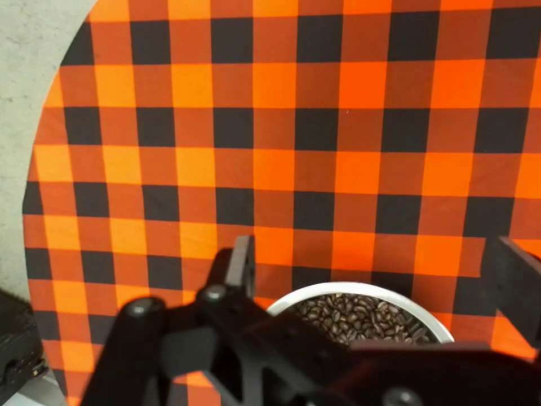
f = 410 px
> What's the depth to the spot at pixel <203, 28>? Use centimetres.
Around 39.4 centimetres.
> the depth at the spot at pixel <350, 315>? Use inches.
Depth: 15.8 inches.
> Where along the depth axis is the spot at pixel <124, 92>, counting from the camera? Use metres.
It's 0.428 metres away.
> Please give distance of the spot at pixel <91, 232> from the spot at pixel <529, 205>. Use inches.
Looks like 17.9 inches.
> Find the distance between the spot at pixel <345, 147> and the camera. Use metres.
0.392 metres, roughly.
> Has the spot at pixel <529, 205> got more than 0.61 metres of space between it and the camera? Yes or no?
No.
